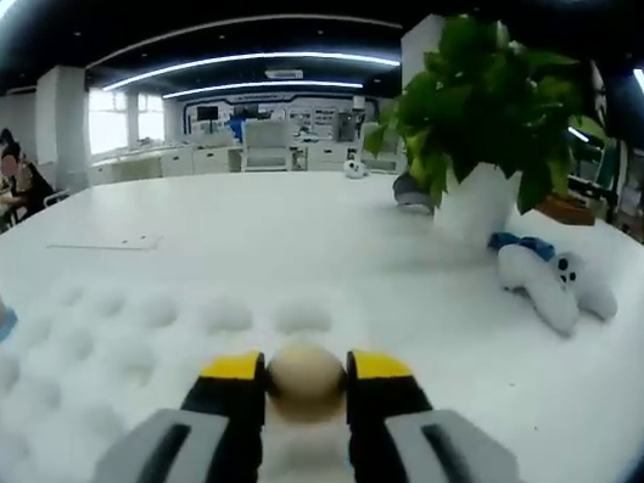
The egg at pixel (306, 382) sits 3.6 in from the camera.
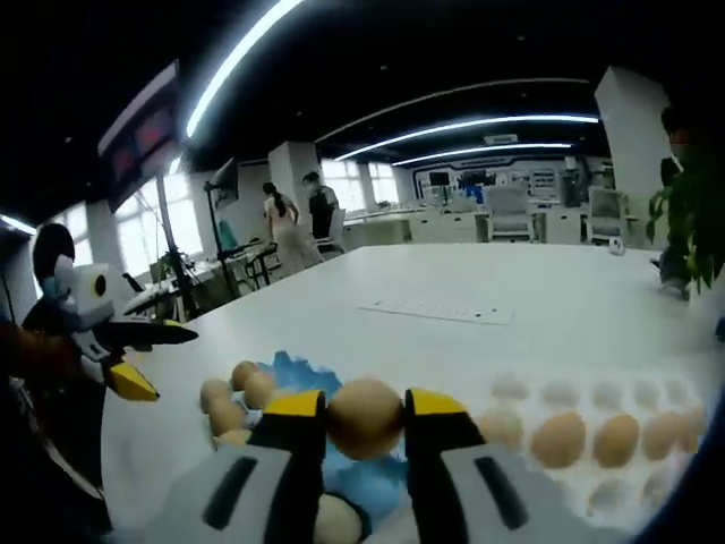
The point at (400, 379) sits 10.1 in from the camera.
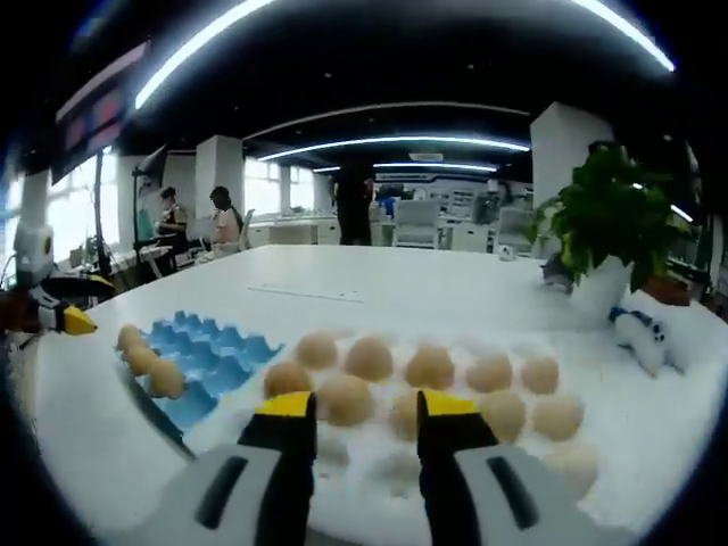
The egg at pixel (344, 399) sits 5.7 in from the camera.
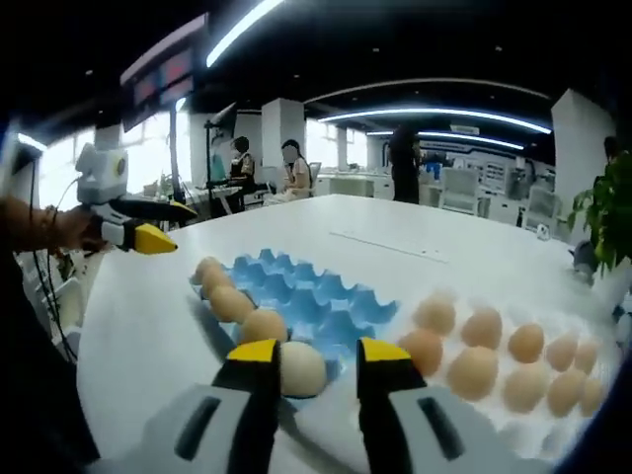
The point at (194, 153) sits 141.2 in from the camera.
